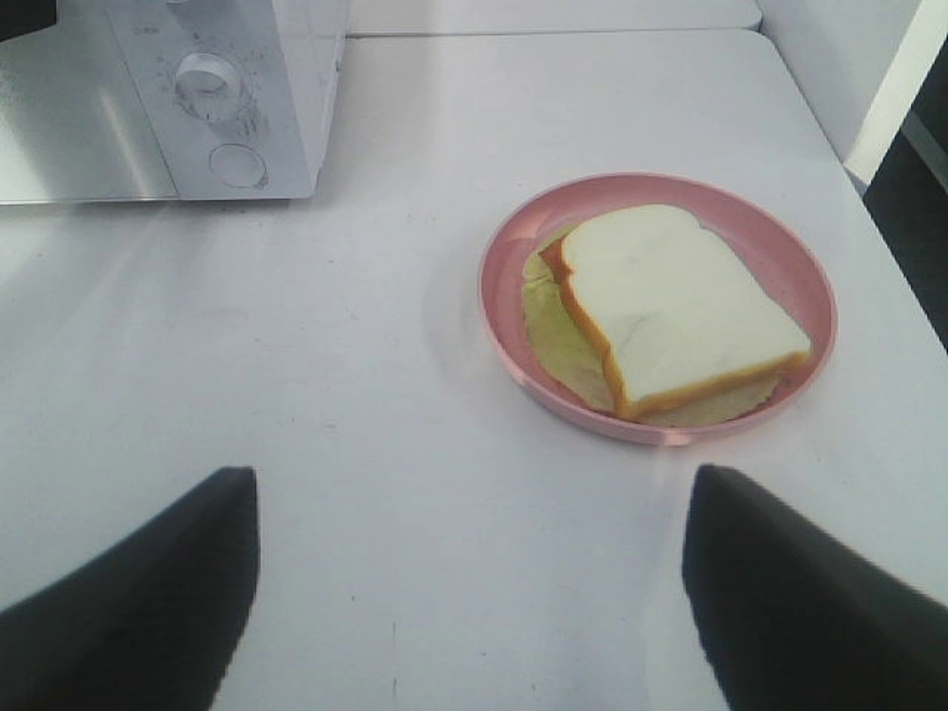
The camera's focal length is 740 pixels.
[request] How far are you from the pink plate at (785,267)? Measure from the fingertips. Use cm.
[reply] 40 cm.
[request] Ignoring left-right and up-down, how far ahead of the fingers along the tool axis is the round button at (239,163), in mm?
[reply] 400 mm.
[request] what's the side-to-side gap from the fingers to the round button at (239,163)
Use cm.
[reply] Left: 15 cm.
